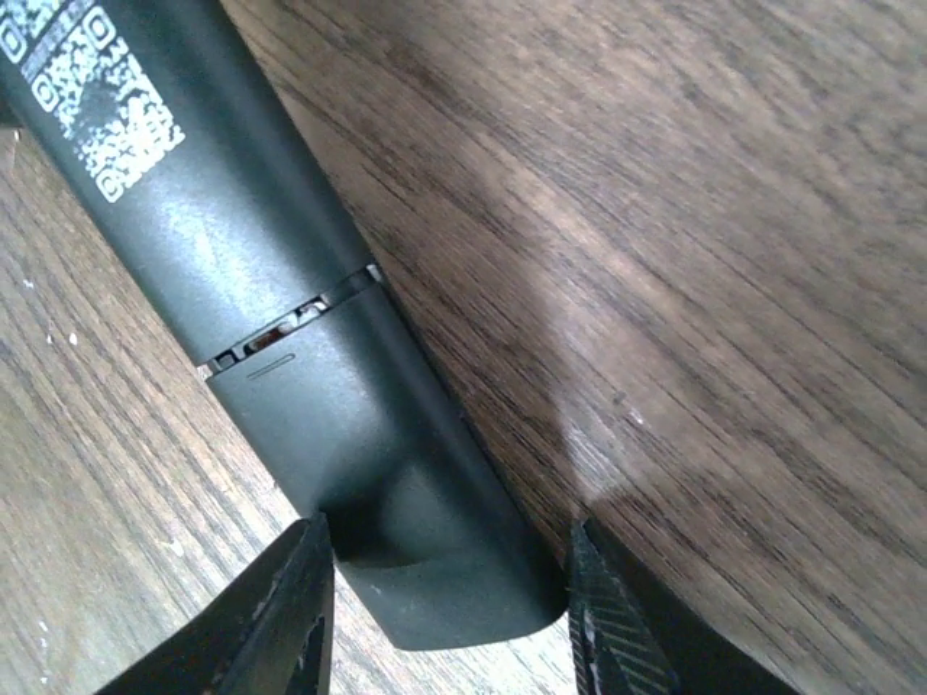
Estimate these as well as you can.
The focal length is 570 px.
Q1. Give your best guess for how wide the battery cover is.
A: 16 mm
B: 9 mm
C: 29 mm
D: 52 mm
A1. C

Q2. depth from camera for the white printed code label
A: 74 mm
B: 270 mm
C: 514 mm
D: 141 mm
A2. A

